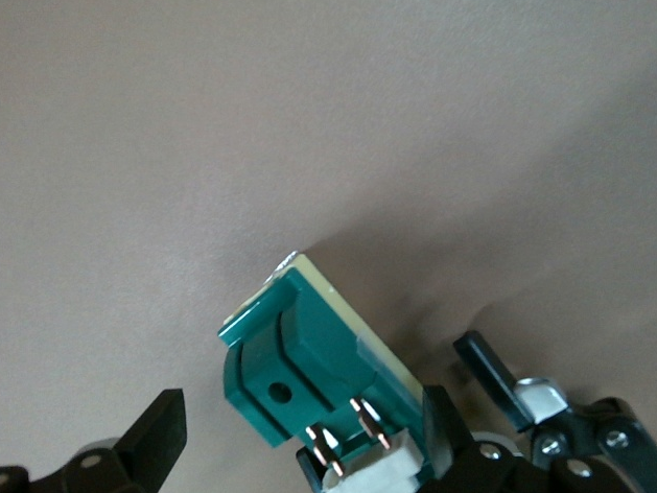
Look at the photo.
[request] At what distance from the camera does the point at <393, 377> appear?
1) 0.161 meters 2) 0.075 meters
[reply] 1
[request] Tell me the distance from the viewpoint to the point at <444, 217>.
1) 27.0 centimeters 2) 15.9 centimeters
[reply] 2
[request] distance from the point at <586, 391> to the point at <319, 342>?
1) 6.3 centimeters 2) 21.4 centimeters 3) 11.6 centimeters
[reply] 3
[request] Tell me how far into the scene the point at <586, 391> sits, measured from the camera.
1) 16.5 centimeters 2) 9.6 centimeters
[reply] 1
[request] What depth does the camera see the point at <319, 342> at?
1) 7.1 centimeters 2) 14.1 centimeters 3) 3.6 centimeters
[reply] 2
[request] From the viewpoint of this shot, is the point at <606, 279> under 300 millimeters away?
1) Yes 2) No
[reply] 1
